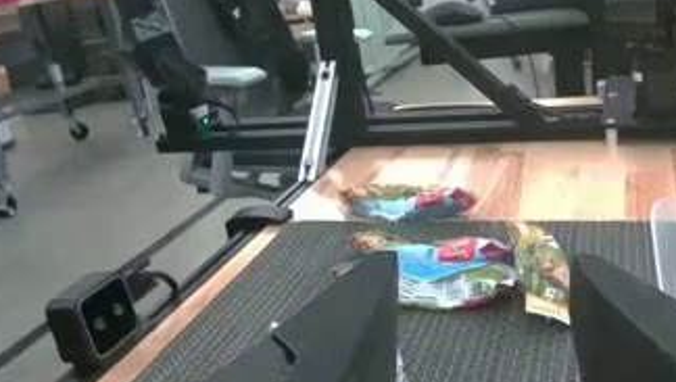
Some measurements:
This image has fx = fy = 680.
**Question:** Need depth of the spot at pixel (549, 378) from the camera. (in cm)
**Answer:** roughly 37.7 cm

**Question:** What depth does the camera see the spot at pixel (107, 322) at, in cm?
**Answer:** roughly 47.5 cm

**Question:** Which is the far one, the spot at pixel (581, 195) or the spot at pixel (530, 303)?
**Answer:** the spot at pixel (581, 195)

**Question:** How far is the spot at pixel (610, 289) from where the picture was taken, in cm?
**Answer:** roughly 8.9 cm

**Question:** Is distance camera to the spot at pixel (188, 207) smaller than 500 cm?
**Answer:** yes

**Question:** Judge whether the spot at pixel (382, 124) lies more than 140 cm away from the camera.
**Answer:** no

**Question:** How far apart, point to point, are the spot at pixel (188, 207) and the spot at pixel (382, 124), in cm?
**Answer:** roughly 252.1 cm

